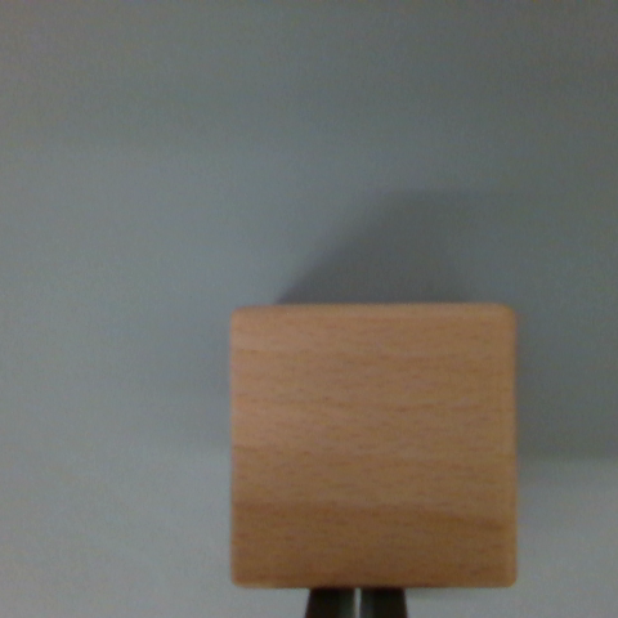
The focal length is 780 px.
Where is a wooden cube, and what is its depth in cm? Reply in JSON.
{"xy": [372, 446], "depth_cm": 11.5}
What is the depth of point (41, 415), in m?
0.160
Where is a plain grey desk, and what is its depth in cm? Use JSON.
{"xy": [98, 193], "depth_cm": 15.8}
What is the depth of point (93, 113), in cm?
15.7
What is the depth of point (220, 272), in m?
0.158
